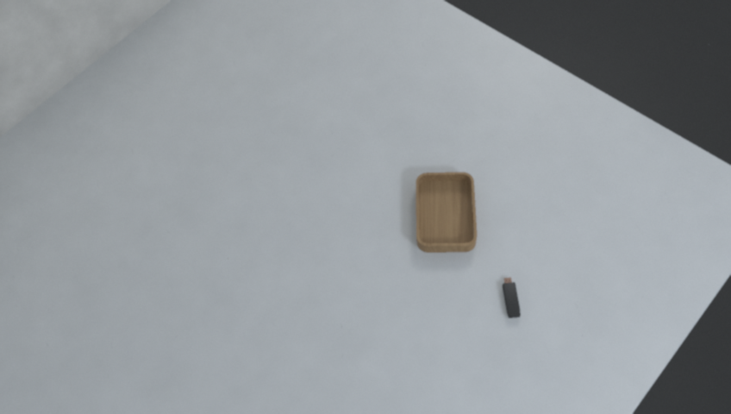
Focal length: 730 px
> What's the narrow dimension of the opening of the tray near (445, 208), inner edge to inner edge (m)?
0.061
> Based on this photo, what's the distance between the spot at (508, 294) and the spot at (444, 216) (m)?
0.119
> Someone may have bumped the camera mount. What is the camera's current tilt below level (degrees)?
61
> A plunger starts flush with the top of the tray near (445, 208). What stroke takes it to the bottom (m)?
0.014
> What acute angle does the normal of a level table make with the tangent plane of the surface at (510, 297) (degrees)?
89
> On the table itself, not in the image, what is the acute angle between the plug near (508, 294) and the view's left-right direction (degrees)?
86
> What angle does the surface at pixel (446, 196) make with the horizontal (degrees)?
0
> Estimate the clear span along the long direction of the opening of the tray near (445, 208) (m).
0.089
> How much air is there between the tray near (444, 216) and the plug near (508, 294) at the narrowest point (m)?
0.049
